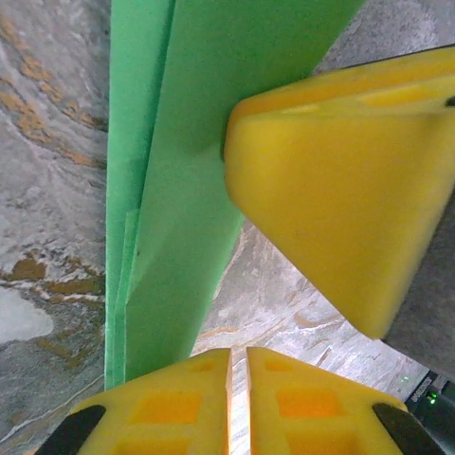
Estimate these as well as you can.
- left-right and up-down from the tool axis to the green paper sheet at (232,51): left by 0.1 cm and up by 7.2 cm
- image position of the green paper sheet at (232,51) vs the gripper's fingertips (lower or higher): higher
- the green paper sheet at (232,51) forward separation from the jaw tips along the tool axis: 1 centimeter
